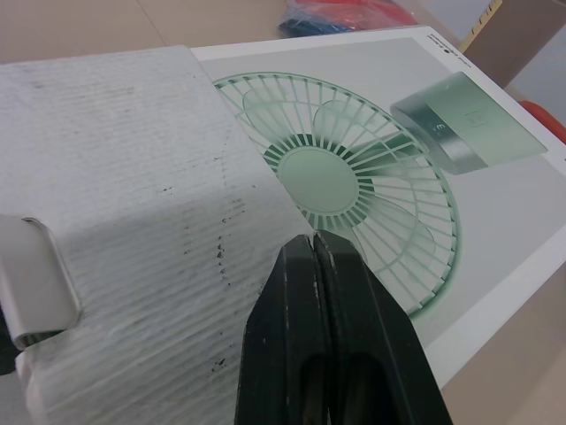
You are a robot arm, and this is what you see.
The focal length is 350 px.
(1) Tell me if the surface at (x=516, y=239) is nearer to the camera than 200 mm.
Solution: Yes.
(2) Do you think the surface at (x=132, y=147) or the surface at (x=173, y=403) is closer to the camera?
Solution: The surface at (x=173, y=403).
(3) Say how far the surface at (x=104, y=379) is from the surface at (x=18, y=224).
Solution: 45 mm.
(4) In three-dimensional space, how far apart are the surface at (x=516, y=239) and the surface at (x=118, y=243)?
Solution: 137 mm.
(5) At what distance from the camera does the surface at (x=104, y=379) appear?
Solution: 73 mm.
